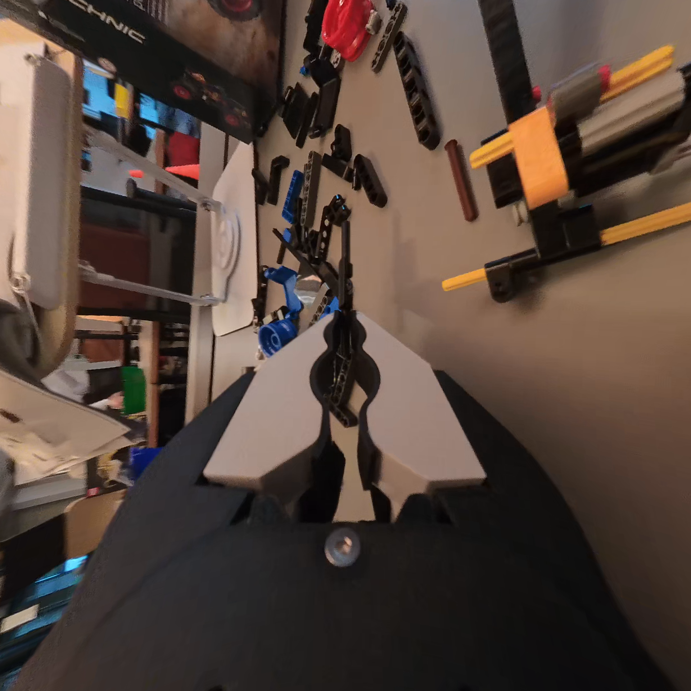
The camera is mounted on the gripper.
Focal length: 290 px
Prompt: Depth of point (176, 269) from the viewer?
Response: 126.8 centimetres

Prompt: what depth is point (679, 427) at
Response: 8.3 centimetres

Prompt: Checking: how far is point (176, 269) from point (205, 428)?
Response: 142.9 centimetres

